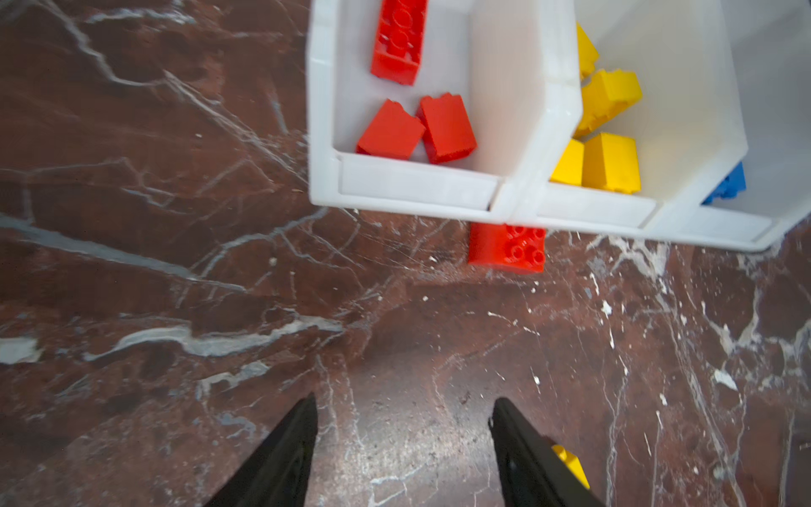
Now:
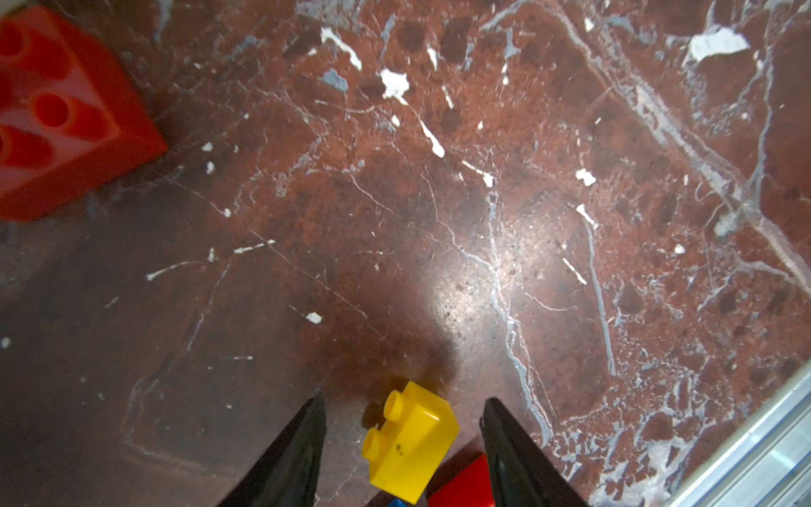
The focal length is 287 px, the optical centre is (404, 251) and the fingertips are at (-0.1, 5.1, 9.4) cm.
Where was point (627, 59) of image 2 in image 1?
[690, 360]
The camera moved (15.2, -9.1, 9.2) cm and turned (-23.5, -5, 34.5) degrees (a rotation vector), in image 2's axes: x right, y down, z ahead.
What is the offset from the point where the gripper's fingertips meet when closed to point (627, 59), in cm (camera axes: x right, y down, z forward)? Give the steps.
Same point in image 1: (690, 360)
Lens distortion: small
Without the rotation = (690, 360) rotated by (23.5, 5, -34.5) degrees = (740, 33)
Parallax in x = 740 − 627 = 113 px
Pixels from centre = 740 − 404 = 336 px
Depth = (focal length × move right − pixels from centre × move ahead) ÷ parallax = (287 × 15.2 − 336 × 9.2) ÷ 113 = (4362.4 − 3091.2) ÷ 113 = 1271.2 ÷ 113 = 11.2 cm
Right of the camera ≈ 8.8 cm
Down from the camera ≈ -7.1 cm
From the fingertips = (right, down, depth) − fingertips = (8.8, -7.1, 11.2) − (-0.1, 5.1, 9.4) = (8.9, -12.2, 1.8) cm
Between the fingers? no
